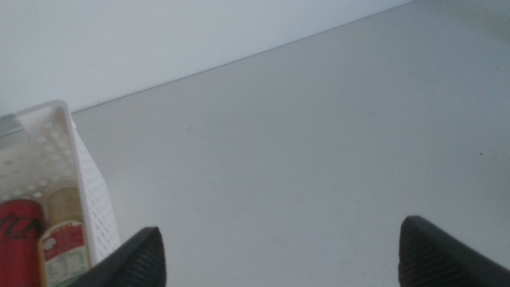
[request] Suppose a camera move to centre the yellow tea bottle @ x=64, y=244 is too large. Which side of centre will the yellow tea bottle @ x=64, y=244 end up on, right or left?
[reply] right
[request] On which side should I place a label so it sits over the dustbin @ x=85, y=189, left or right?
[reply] left
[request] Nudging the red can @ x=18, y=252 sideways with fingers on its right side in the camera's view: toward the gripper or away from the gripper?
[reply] away from the gripper
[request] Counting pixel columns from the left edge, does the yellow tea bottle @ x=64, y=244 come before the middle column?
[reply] yes
